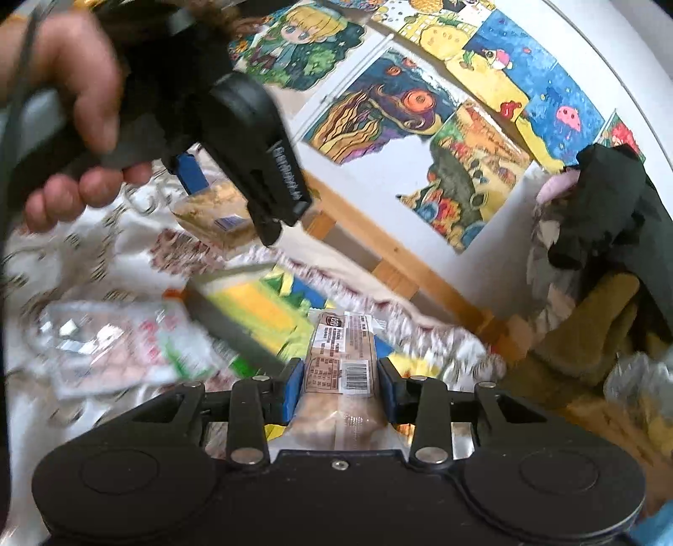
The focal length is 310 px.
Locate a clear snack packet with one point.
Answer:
(122, 345)

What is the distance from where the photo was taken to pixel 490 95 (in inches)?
26.46

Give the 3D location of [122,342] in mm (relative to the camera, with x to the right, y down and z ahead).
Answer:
(-191, 46, 224)

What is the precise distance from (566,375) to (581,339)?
6.1 centimetres

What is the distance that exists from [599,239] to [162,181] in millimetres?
754

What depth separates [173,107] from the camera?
11.0cm

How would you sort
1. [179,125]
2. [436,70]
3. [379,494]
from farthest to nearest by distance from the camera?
[436,70], [179,125], [379,494]

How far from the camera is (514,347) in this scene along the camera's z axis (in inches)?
26.64

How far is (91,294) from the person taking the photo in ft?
0.78

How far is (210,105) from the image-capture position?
0.11 meters

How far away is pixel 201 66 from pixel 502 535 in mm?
164

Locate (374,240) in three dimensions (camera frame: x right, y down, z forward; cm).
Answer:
(8.3, -11.9, 74.5)

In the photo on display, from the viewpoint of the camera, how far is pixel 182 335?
282 mm

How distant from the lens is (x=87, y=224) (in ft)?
0.84

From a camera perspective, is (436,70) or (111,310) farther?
(436,70)

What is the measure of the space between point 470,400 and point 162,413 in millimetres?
89

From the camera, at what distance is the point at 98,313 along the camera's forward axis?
0.22 metres

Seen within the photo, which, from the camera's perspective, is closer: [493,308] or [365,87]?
[365,87]

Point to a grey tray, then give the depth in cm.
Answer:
(236, 332), 32.9 cm
